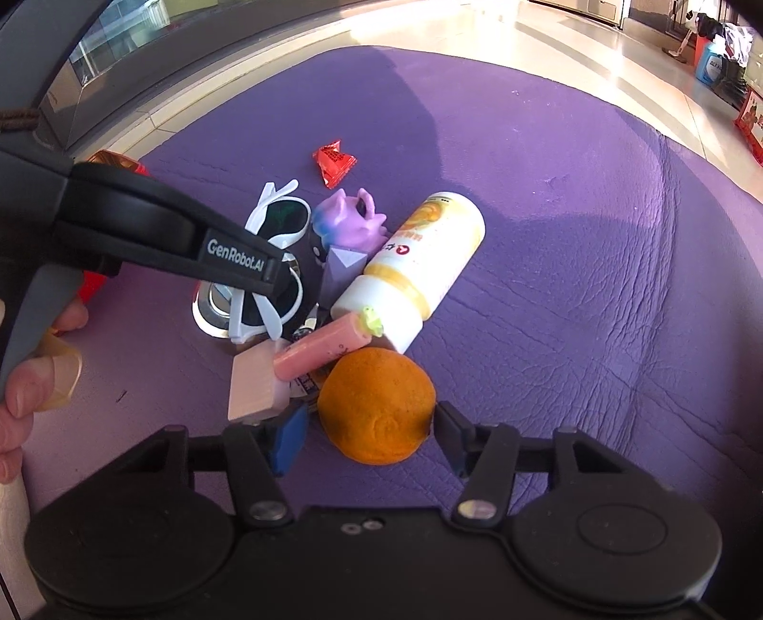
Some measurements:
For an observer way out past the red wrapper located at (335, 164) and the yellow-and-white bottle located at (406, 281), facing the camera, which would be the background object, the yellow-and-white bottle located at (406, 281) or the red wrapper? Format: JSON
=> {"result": "the yellow-and-white bottle"}
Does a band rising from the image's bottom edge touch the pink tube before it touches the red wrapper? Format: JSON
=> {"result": "yes"}
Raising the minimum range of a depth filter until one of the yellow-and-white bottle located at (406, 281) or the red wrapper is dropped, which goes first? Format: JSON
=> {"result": "the yellow-and-white bottle"}
